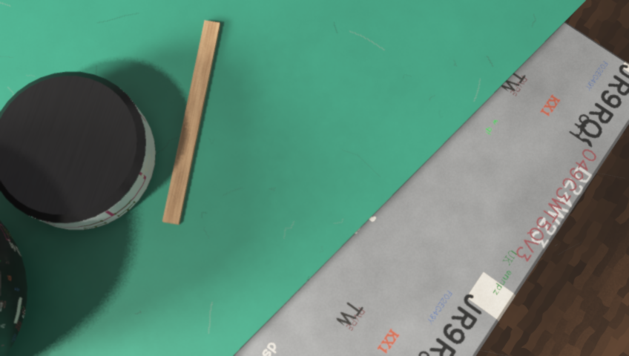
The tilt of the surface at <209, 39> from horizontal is 0°.
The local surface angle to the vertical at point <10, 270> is 3°.
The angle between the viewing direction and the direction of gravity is 12°.
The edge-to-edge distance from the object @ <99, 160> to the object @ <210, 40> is 1.1 cm.
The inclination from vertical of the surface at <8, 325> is 4°.
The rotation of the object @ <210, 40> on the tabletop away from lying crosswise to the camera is 81°.
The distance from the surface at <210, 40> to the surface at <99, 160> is 10.2 cm.
